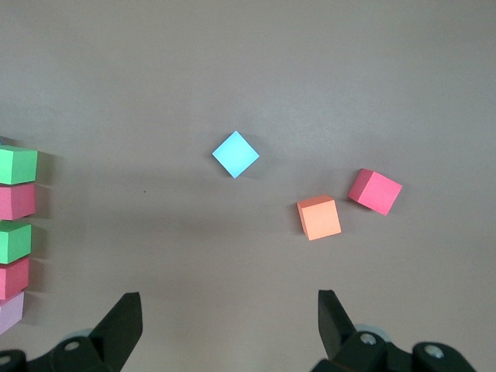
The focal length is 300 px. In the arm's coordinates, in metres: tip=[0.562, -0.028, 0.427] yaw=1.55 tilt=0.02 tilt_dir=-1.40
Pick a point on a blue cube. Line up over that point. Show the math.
Blue cube: at (235, 154)
Spot straight below the gripper: (246, 191)
Offset right in the image ≈ -0.018 m
Offset up in the image ≈ 0.073 m
Image right, in the arm's axes = (cos(yaw), sin(yaw)) = (cos(1.55), sin(1.55)) = (0.021, 1.000)
Image up, in the arm's axes = (-sin(yaw), cos(yaw)) = (-1.000, 0.021)
Move = offset right · image right + offset up · image up = -0.018 · (0.021, 1.000) + 0.073 · (-1.000, 0.021) = (-0.073, -0.016) m
Goal = tip + move = (0.562, -0.028) + (-0.073, -0.016) = (0.489, -0.044) m
Distance to move = √((-0.073)² + (-0.016)²) = 0.075 m
Lined up already (within 0.02 m)? 0.075 ≥ 0.02, so no
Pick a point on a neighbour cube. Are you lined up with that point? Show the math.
Neighbour cube: at (318, 211)
Spot straight below the gripper: (246, 191)
Offset right in the image ≈ 0.129 m
Offset up in the image ≈ -0.029 m
Image right, in the arm's axes = (cos(yaw), sin(yaw)) = (cos(1.55), sin(1.55)) = (0.021, 1.000)
Image up, in the arm's axes = (-sin(yaw), cos(yaw)) = (-1.000, 0.021)
Move = offset right · image right + offset up · image up = 0.129 · (0.021, 1.000) + (-0.029) · (-1.000, 0.021) = (0.032, 0.128) m
Goal = tip + move = (0.562, -0.028) + (0.032, 0.128) = (0.594, 0.100) m
Distance to move = √(0.032² + 0.128²) = 0.132 m
Lined up (within 0.02 m)? 0.132 ≥ 0.02, so no
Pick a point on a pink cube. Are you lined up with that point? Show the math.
Pink cube: at (376, 191)
Spot straight below the gripper: (246, 191)
Offset right in the image ≈ 0.234 m
Offset up in the image ≈ 0.004 m
Image right, in the arm's axes = (cos(yaw), sin(yaw)) = (cos(1.55), sin(1.55)) = (0.021, 1.000)
Image up, in the arm's axes = (-sin(yaw), cos(yaw)) = (-1.000, 0.021)
Move = offset right · image right + offset up · image up = 0.234 · (0.021, 1.000) + 0.004 · (-1.000, 0.021) = (0.001, 0.234) m
Goal = tip + move = (0.562, -0.028) + (0.001, 0.234) = (0.563, 0.206) m
Distance to move = √(0.001² + 0.234²) = 0.234 m
Lined up (within 0.02 m)? 0.234 ≥ 0.02, so no
